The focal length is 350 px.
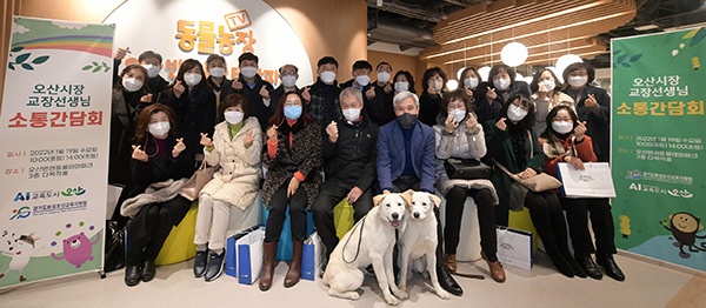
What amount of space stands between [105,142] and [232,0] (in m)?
2.58

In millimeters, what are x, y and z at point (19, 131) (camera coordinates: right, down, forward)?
(-2313, -159, 2424)

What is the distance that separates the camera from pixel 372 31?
24.9ft

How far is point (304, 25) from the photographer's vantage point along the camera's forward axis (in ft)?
16.5

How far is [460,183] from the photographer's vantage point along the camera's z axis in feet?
9.50

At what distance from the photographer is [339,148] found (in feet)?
9.86

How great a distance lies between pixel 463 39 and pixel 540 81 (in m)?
4.50

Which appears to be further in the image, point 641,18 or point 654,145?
point 641,18

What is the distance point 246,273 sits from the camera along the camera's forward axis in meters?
2.64

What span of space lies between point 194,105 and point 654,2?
7736 millimetres

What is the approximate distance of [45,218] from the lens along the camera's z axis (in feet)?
8.29

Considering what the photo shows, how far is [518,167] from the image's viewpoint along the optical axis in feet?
10.3

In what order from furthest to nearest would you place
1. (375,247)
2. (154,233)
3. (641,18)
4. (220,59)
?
(641,18) > (220,59) > (154,233) > (375,247)

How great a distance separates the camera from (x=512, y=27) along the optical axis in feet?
21.9

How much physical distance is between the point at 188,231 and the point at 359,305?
166 centimetres

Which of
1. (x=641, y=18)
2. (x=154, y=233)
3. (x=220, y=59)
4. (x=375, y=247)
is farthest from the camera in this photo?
(x=641, y=18)

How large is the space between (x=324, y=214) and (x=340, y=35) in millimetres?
3566

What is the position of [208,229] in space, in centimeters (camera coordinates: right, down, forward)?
(-118, 62, 286)

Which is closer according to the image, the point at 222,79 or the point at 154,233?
the point at 154,233

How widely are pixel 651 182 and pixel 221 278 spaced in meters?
3.74

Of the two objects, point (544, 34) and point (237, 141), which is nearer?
point (237, 141)

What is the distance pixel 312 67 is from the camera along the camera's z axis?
5.13 m

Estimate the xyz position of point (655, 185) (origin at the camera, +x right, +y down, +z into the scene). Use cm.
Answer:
(264, 27, 304)
